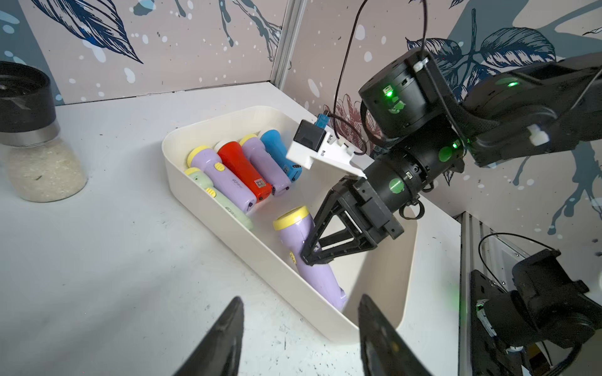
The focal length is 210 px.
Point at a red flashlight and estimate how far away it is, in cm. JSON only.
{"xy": [229, 149], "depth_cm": 35.9}
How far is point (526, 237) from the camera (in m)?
0.541
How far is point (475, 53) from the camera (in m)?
0.465
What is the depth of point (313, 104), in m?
0.752
